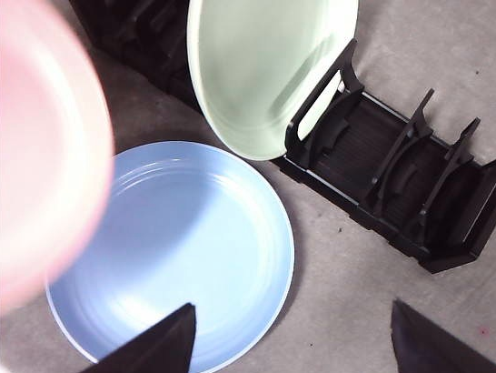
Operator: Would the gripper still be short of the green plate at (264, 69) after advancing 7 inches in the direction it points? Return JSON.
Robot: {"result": true}
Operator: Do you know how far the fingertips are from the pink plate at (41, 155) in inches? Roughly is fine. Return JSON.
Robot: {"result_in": 8}
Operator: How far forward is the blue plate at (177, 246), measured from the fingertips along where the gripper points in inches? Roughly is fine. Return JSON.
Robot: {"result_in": 9}
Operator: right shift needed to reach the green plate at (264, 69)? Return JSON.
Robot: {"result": false}
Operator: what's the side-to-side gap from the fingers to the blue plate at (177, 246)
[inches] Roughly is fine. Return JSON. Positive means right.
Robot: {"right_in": -4}
